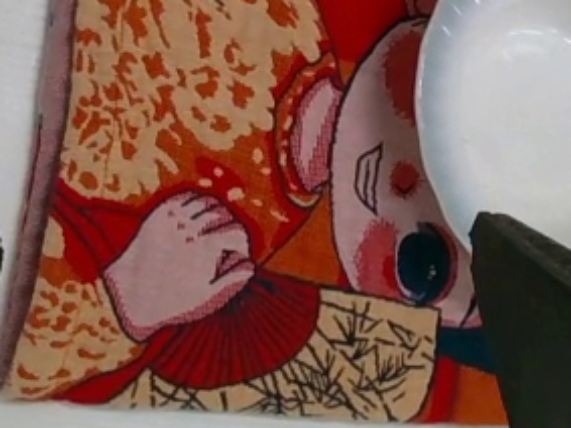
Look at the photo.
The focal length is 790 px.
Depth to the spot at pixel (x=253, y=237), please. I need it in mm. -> 387 millimeters
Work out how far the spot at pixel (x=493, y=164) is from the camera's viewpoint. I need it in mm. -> 442 millimeters
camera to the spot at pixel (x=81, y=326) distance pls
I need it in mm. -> 347 millimeters
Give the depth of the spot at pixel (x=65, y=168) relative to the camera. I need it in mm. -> 343 millimeters
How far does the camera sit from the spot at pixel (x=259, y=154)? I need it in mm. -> 390 millimeters
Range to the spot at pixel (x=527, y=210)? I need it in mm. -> 450 millimeters
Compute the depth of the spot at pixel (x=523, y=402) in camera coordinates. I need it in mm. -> 127 millimeters
